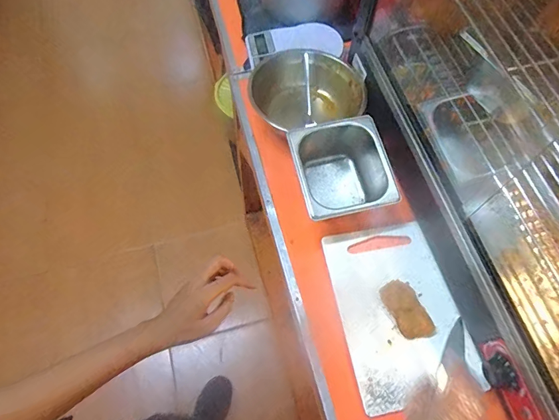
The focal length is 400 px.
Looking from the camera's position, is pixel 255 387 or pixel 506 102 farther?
pixel 255 387

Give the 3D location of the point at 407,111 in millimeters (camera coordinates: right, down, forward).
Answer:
(239, -184, 739)

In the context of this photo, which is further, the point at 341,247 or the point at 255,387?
the point at 255,387

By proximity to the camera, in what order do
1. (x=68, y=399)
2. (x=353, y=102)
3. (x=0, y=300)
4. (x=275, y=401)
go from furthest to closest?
1. (x=0, y=300)
2. (x=275, y=401)
3. (x=353, y=102)
4. (x=68, y=399)

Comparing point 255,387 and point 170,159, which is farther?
point 170,159

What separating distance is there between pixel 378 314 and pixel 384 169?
0.817 feet

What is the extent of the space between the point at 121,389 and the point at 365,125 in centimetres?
125.0

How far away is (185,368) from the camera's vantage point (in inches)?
56.86

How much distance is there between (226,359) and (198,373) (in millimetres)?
113

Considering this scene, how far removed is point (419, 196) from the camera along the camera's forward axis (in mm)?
758

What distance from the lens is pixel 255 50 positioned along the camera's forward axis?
0.926 m

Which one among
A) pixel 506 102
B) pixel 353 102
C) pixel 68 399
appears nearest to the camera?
pixel 68 399

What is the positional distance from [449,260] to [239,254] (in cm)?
102.7

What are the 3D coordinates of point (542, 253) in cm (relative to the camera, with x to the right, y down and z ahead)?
(40.0, 6.6, 60.2)

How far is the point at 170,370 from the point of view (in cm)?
143.7

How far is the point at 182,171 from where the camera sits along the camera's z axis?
2089mm

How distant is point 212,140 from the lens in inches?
82.16

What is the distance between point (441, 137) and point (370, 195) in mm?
165

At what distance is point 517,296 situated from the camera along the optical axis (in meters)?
0.591

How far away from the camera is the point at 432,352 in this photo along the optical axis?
65.0cm

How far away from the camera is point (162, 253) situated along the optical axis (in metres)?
1.655

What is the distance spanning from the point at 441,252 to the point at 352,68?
413 mm

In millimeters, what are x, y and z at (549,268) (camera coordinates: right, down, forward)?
(403, 87, 591)
